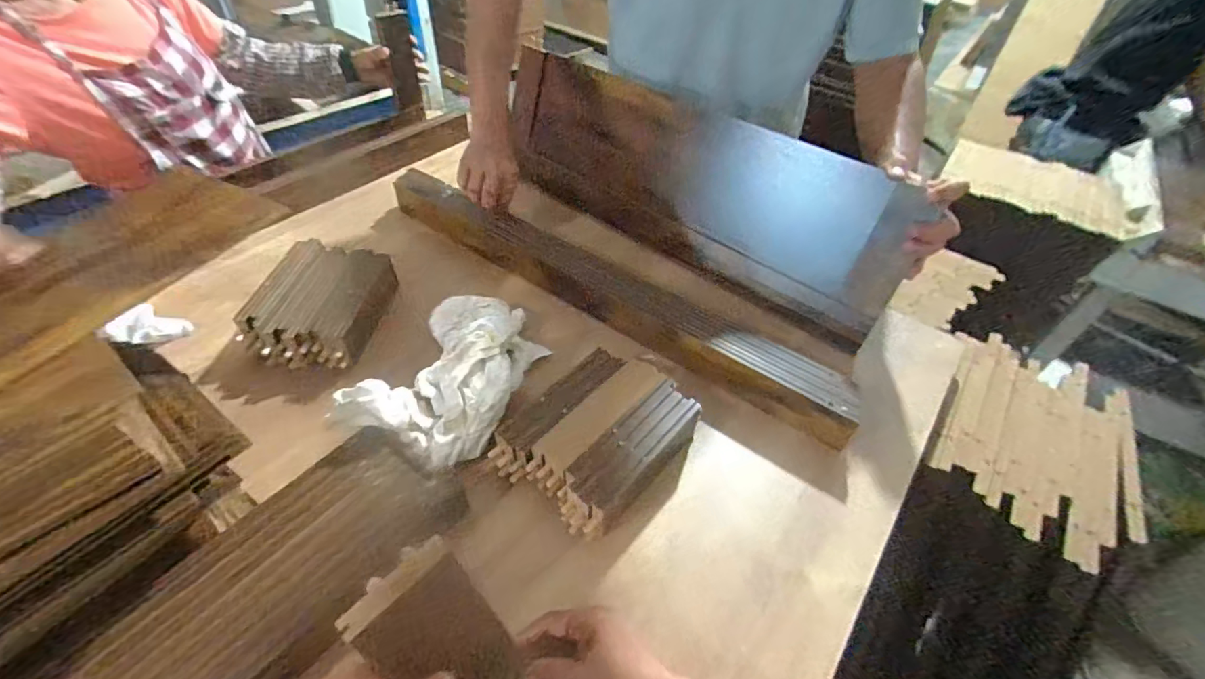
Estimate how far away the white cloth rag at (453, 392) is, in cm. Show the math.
Edge pixels: (352, 426), (501, 299)
True size ~ 24.3 cm
Size in the image = sqrt((501 - 352)**2 + (426 - 299)**2) = 196 px
Focal length ~ 520 px
Distance from the camera = focal length * true size / size in the image = 520 * 24.3 / 196 = 64.5 cm
